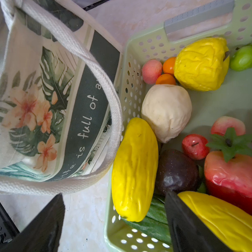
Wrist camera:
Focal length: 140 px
The horizontal offset in the image from the tool tip to the pale-green basket located at (x=245, y=102) is 18.6 cm right.
To point straight at the pale-green basket located at (x=245, y=102), the robot's hand shifts in its camera picture up.
Along the tool axis, the pale-green basket located at (x=245, y=102) sits beyond the tool tip by 12.2 cm.
